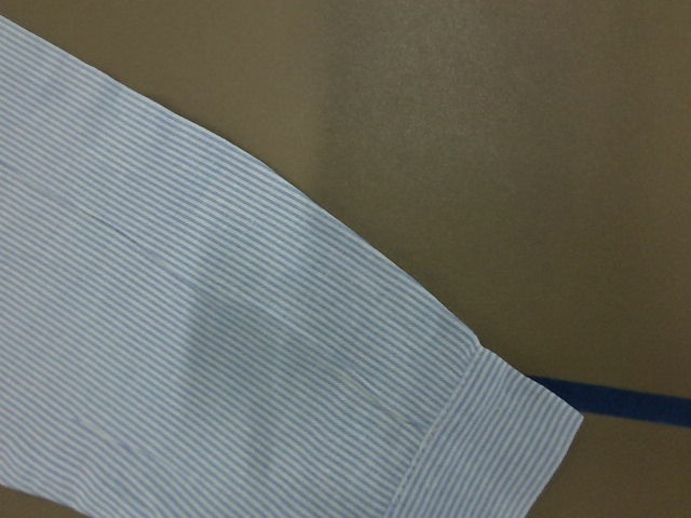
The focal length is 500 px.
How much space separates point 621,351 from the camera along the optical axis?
178mm

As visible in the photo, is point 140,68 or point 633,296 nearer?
point 633,296

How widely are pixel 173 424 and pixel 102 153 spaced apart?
10.9 cm

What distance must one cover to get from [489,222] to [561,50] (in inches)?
2.84

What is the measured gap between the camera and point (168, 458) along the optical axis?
184mm

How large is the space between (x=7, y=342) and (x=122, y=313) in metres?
0.05

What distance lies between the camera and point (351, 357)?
0.18 m

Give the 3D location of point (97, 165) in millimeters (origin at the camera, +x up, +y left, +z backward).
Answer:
(36, 98, -197)

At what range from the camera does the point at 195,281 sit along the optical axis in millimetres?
189

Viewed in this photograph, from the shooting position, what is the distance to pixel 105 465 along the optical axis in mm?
185

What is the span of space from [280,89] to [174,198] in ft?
0.19

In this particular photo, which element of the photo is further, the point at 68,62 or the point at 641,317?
the point at 68,62

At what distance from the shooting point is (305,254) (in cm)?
18.8

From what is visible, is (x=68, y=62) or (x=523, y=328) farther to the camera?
(x=68, y=62)

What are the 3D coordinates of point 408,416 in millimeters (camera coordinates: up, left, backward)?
(-57, -22, -181)

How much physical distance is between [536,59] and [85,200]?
18.2 cm

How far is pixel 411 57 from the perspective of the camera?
193 mm

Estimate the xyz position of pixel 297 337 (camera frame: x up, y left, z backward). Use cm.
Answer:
(-3.0, 1.8, -18.5)

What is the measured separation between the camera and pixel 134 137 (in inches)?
7.73

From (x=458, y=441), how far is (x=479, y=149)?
0.11 metres

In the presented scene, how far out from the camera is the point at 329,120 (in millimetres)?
193
